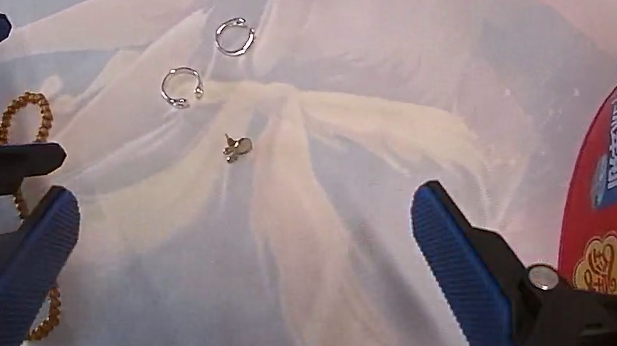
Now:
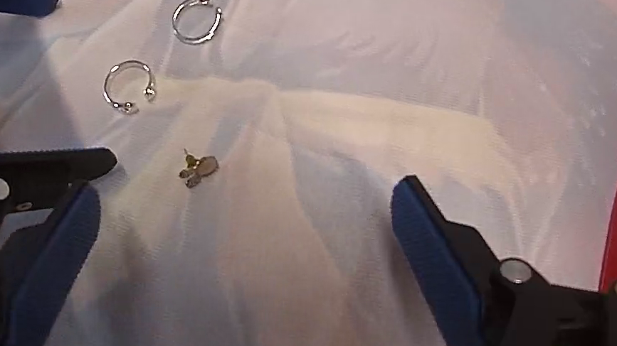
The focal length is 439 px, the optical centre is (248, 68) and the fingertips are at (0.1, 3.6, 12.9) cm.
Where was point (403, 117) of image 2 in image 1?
[392, 112]
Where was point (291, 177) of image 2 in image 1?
[307, 155]
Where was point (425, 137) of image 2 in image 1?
[408, 127]
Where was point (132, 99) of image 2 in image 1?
[184, 97]
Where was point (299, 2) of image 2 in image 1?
[313, 24]
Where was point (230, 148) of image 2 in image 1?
[260, 134]
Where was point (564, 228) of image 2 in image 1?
[525, 201]
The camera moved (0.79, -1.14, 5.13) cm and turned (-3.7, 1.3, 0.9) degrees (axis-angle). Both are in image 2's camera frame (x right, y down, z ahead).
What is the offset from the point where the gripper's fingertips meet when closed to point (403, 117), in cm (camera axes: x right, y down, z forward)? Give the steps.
In image 1: (392, 112)
Lens distortion: small
With the camera's turn undone = (392, 112) rotated by (3.7, -1.3, -0.9) degrees = (381, 81)
Disparity in y = 81 − 117 = -36 px
Pixels from centre = 81 − 68 = 13 px
Depth = (focal length × move down − pixels from centre × move ahead) / disparity = (439 × (-1.14) − 13 × 5.13) / (-36) = (-500.46 − 66.69) / (-36) = -567.15 / (-36) = 15.8 cm
Right of the camera ≈ 5.9 cm
Down from the camera ≈ 1.9 cm
From the fingertips = (right, down, depth) − fingertips = (5.9, 1.9, 15.8) − (0.1, 3.6, 12.9) = (5.8, -1.7, 2.9) cm
Is that point where the fingertips would close? no
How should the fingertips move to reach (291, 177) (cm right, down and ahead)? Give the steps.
In image 1: (307, 155)
Lens distortion: small
With the camera's turn undone = (307, 155) rotated by (3.7, -1.3, -0.9) degrees = (297, 125)
Disparity in y = 125 − 177 = -52 px
Pixels from centre = 125 − 68 = 57 px
Depth = (focal length × move down − pixels from centre × move ahead) / disparity = (439 × (-1.14) − 57 × 5.13) / (-52) = (-500.46 − 292.41) / (-52) = -792.87 / (-52) = 15.2 cm
Right of the camera = (x − centre x) × depth / focal length = (291 − 248) × 15.2 / 439 = 1.5 cm
Down from the camera = (y − centre y) × depth / focal length = (177 − 68) × 15.2 / 439 = 3.8 cm
From the fingertips = (right, down, depth) − fingertips = (1.5, 3.8, 15.2) − (0.1, 3.6, 12.9) = (1.4, 0.2, 2.3) cm
Is that point where the fingertips would close? no
